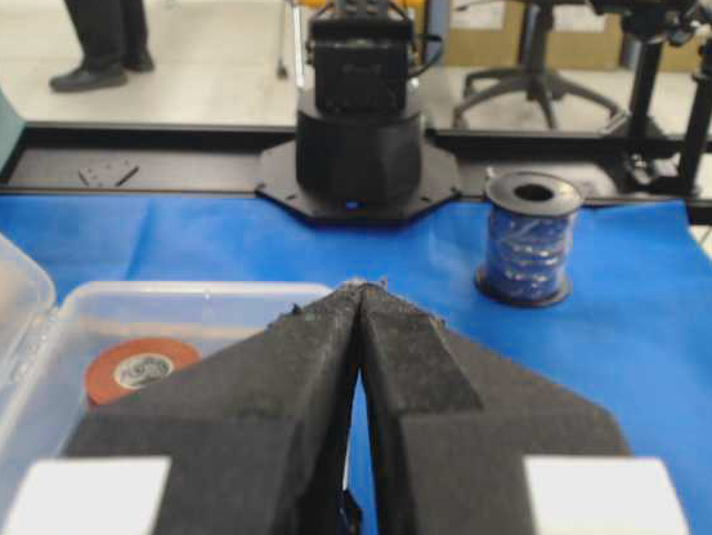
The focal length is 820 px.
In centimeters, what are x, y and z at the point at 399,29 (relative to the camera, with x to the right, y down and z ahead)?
(3.8, -20.8, 71.9)

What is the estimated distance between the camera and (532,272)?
645 millimetres

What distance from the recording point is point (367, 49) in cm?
71.3

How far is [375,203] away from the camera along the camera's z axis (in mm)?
777

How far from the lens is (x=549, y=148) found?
931mm

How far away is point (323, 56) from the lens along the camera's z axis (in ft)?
2.359

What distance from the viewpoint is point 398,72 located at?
0.732 meters

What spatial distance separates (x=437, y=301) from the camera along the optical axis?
66.2cm

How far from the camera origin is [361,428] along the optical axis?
0.509 meters

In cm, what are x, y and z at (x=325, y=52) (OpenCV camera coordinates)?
(-2.7, -18.8, 71.6)

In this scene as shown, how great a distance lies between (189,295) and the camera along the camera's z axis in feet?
1.769
